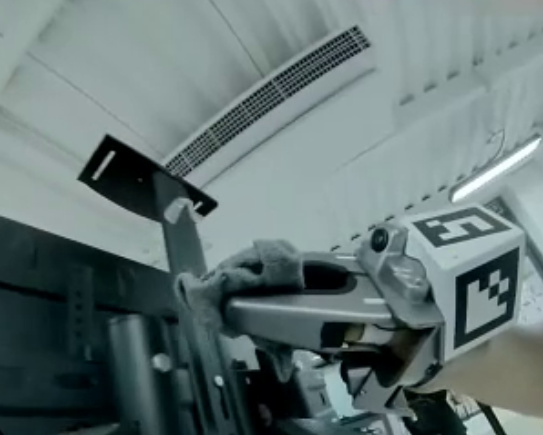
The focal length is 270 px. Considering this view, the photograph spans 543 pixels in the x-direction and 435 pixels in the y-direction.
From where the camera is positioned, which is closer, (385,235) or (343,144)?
(385,235)

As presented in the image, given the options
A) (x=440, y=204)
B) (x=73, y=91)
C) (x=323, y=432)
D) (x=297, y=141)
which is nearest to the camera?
(x=323, y=432)

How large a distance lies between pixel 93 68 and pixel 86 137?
1.281 ft

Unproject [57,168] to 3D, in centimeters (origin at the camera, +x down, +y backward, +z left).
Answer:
(-36.0, -134.4, 121.9)

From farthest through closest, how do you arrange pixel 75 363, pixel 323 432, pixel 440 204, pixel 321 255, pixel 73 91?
pixel 440 204 > pixel 73 91 > pixel 321 255 > pixel 75 363 > pixel 323 432

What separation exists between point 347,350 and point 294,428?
0.10 m

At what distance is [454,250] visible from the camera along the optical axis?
0.15 m

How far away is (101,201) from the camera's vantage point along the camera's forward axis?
64.50 inches

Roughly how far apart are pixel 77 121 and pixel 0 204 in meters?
0.80

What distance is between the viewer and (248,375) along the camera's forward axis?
12.01 inches

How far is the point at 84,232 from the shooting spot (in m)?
1.74

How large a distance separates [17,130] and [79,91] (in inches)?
15.88

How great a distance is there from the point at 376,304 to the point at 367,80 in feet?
5.10

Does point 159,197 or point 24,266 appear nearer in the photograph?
point 24,266

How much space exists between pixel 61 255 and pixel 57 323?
0.383ft

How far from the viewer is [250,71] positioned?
1504 mm

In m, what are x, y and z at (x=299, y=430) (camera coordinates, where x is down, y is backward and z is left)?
(0.063, -0.068, -0.012)

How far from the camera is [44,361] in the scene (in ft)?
0.41

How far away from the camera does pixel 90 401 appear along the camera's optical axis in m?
0.13

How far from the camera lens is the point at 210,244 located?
78.72 inches

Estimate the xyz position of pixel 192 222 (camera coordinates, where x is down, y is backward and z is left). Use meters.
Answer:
(0.006, -0.416, 0.121)

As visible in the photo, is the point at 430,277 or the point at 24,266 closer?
the point at 430,277

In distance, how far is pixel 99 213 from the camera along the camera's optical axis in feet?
5.57
